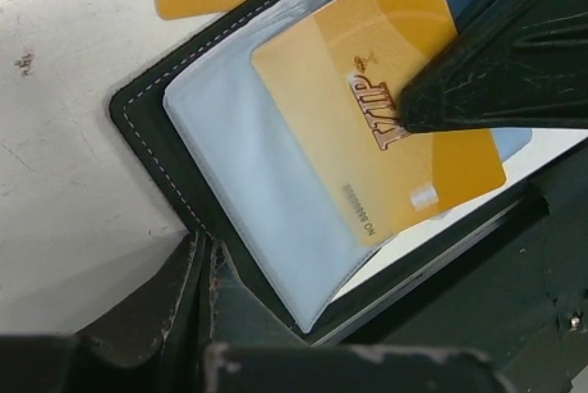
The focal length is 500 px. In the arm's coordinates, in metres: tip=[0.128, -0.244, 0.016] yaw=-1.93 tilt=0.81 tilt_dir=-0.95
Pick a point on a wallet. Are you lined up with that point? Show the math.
Wallet: at (200, 118)
Spot straight below the gripper: (199, 245)
Gap right in the image ≈ -0.003 m
Gap up in the image ≈ 0.039 m
Image right, in the arm's axes = (cos(yaw), sin(yaw)) = (cos(-1.93), sin(-1.93)) = (-0.352, -0.936)
Image up, in the arm's axes = (-sin(yaw), cos(yaw)) = (0.936, -0.352)
Move = gap right × image right + gap up × image up = -0.003 × (-0.352, -0.936) + 0.039 × (0.936, -0.352) = (0.038, -0.011) m
Goal = tip + move = (0.128, -0.244) + (0.038, -0.011) = (0.166, -0.255) m
Length of the move = √(0.038² + (-0.011)²) = 0.040 m
Lined up (within 0.02 m)? 0.040 ≥ 0.02, so no
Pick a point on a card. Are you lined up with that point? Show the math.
Card: at (335, 71)
Spot straight below the gripper: (199, 245)
Gap right in the image ≈ 0.037 m
Gap up in the image ≈ 0.051 m
Image right, in the arm's axes = (cos(yaw), sin(yaw)) = (cos(-1.93), sin(-1.93)) = (-0.352, -0.936)
Image up, in the arm's axes = (-sin(yaw), cos(yaw)) = (0.936, -0.352)
Move = gap right × image right + gap up × image up = 0.037 × (-0.352, -0.936) + 0.051 × (0.936, -0.352) = (0.035, -0.053) m
Goal = tip + move = (0.128, -0.244) + (0.035, -0.053) = (0.163, -0.297) m
Length of the move = √(0.035² + (-0.053)²) = 0.064 m
Lined up (within 0.02 m)? 0.064 ≥ 0.02, so no
